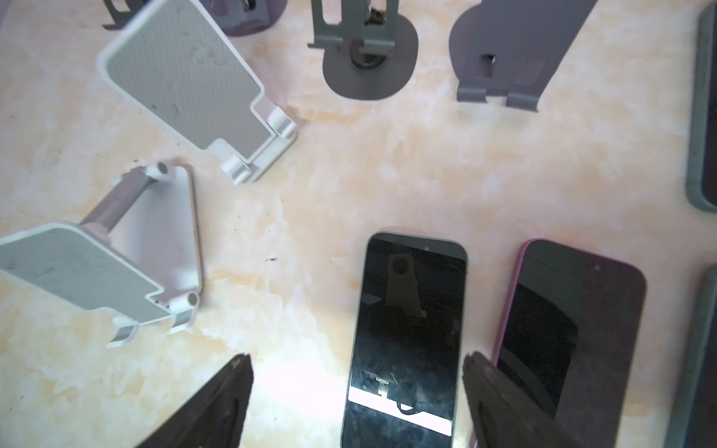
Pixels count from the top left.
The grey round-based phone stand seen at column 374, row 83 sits 8.0 inches from the gripper's fingertips.
